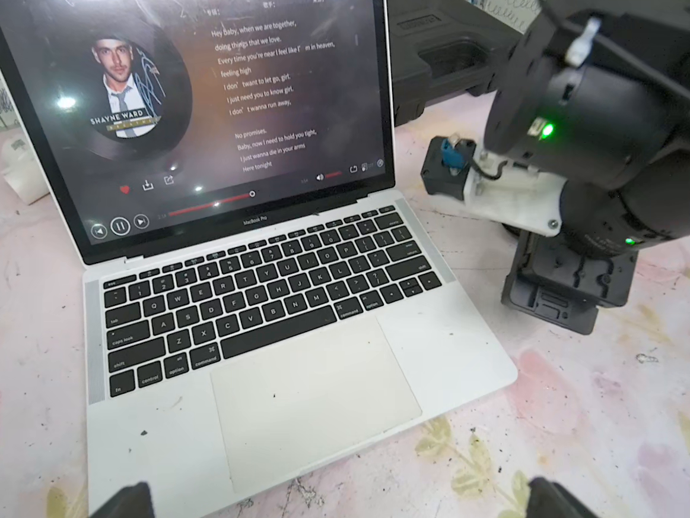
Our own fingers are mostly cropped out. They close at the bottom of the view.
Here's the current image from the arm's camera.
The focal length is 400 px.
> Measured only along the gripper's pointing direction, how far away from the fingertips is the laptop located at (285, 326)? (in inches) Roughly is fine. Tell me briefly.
About 8 inches along the axis.
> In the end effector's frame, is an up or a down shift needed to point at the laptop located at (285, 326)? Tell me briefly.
Move the gripper down.
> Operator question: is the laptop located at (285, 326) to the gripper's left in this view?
Yes.
